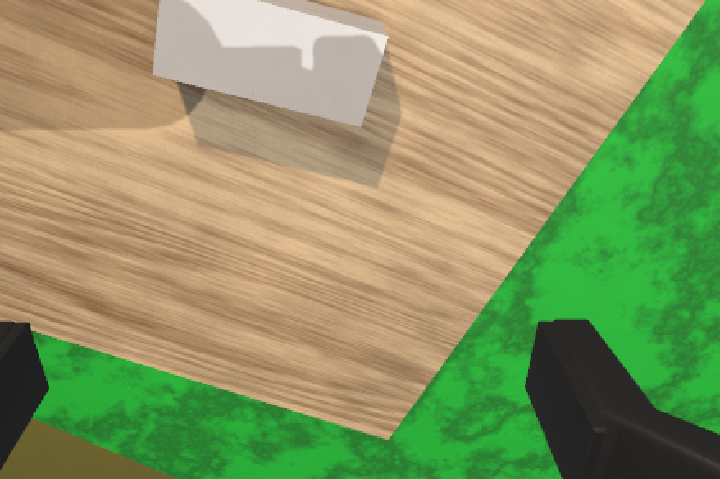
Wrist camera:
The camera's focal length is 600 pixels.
**Question:** offset fingertips→the block, gripper frame, all three axes
Reply in plain English.
**Answer:** Along the gripper's own axes, the block is offset from the fingertips by 0.5 inches left, 1.5 inches up and 4.6 inches forward.

**Question:** Fingertips: closer than 5.2 inches to the spot at x=366, y=360? True or false?
**Answer:** false

**Question:** Horizontal alignment with the spot at x=515, y=163 requires moving which way, left or right? Reply in plain English.
**Answer:** From the hand's current position, the spot at x=515, y=163 is to the right.

**Question:** I need the distance between the fingertips and the spot at x=105, y=355. Reply in plain English.
**Answer:** Measured from the fingertips, the spot at x=105, y=355 is 8.5 inches away.

**Question:** How far ahead of the fingertips is the spot at x=515, y=163, measured along the gripper's pointing direction? Reply in plain English.
**Answer:** Projected onto the approach axis, the distance from the fingertips to the spot at x=515, y=163 comes to 5.7 inches.

